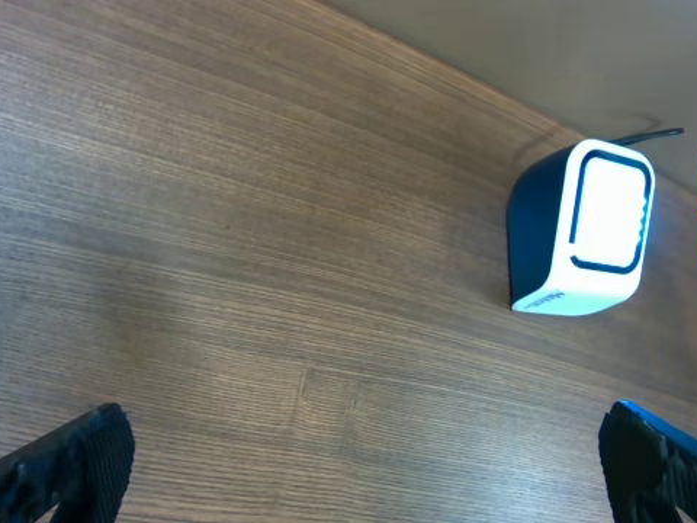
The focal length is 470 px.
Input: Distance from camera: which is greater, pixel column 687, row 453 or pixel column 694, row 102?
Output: Pixel column 694, row 102
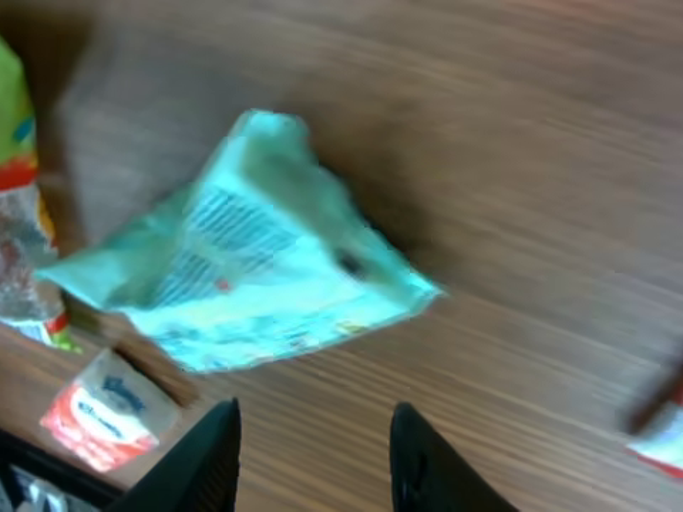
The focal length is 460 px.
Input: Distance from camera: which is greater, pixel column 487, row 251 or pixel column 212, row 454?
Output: Pixel column 487, row 251
